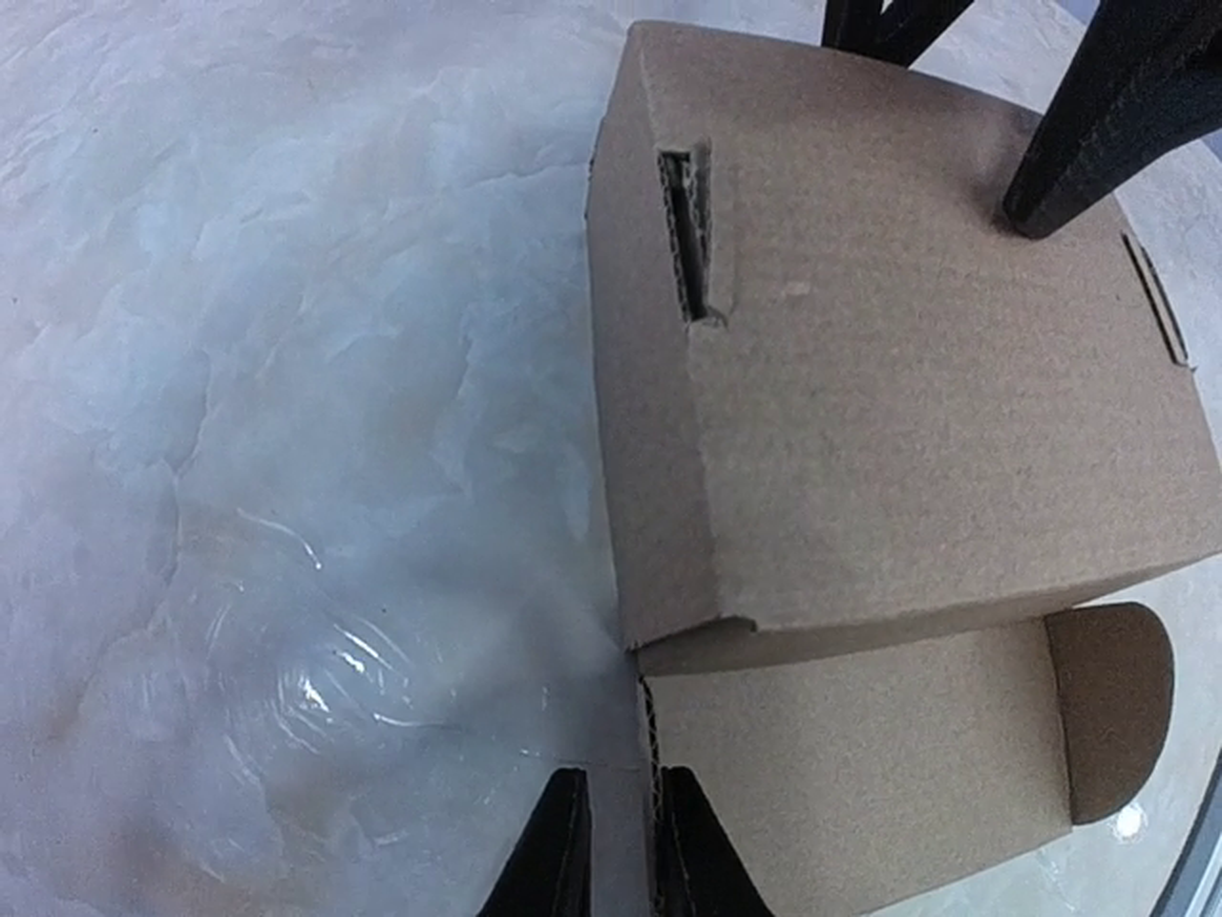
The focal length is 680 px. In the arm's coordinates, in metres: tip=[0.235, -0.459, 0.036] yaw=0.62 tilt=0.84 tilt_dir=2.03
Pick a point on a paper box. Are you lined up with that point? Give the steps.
Paper box: pixel (896, 383)
Where the gripper would land if lowered straight down: (598, 777)
Error right in the picture ≈ 0.031 m
Error up in the picture ≈ 0.052 m
Picture right, in the arm's axes = (cos(yaw), sin(yaw)) = (cos(0.62), sin(0.62)) = (0.814, 0.581)
Picture up, in the arm's axes = (-sin(yaw), cos(yaw)) = (-0.581, 0.814)
Move = error right * picture right + error up * picture up = 0.031 * (0.814, 0.581) + 0.052 * (-0.581, 0.814) = (-0.005, 0.060) m
Goal = tip + move = (0.235, -0.459) + (-0.005, 0.060) = (0.230, -0.399) m
Distance to move = sqrt((-0.005)^2 + 0.060^2) = 0.060 m
Lined up (within 0.02 m)? 0.060 >= 0.02, so no
